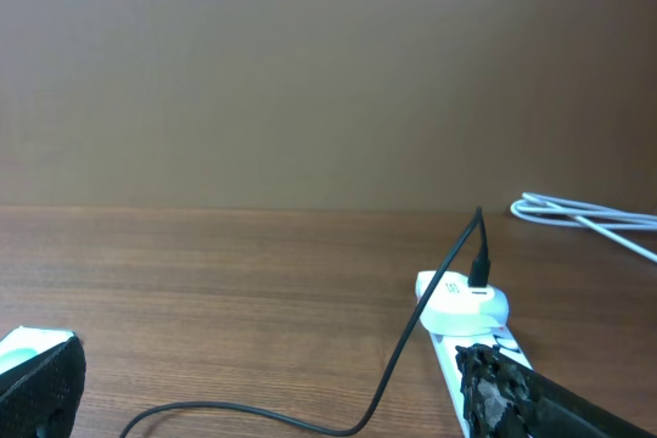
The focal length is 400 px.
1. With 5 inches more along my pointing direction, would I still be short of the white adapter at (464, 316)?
Yes.
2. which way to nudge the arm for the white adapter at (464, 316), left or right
Right.
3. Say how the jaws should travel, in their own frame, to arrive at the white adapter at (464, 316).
6.1 inches to the right, 5.5 inches down and 7.5 inches forward.
